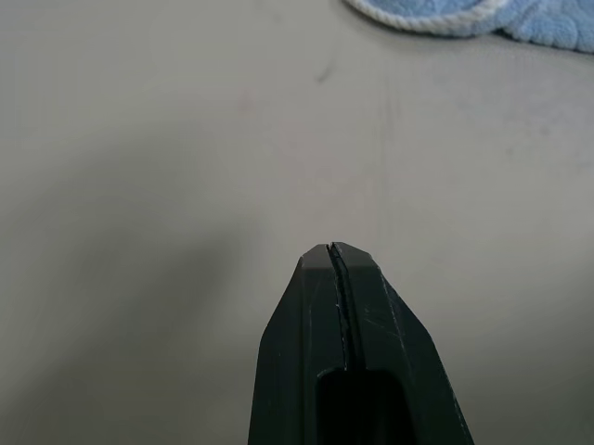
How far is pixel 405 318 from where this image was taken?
2.69 inches

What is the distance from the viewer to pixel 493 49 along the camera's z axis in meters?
0.216

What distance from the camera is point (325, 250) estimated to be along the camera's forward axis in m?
0.091

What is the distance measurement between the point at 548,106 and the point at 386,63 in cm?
9.5

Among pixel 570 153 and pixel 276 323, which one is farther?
pixel 570 153

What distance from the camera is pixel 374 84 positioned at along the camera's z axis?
20.8 centimetres

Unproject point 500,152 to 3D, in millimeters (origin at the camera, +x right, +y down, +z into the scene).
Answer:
(110, -39, 196)

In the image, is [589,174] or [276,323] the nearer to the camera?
[276,323]

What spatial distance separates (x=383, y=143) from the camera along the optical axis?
19.6cm

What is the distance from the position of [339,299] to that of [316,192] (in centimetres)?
11.8

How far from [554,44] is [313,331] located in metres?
0.244

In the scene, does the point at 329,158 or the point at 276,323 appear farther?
the point at 329,158

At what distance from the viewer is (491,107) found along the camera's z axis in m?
0.205

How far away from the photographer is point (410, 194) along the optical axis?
0.613 feet

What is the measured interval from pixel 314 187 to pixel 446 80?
0.343 ft

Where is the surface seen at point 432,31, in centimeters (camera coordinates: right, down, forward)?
(8.2, -11.7, 21.8)

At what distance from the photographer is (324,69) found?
0.693 feet

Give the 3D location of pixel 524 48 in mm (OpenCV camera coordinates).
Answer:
(136, -106, 216)

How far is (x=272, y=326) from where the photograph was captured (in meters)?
0.069

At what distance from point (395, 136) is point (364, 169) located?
0.089 ft
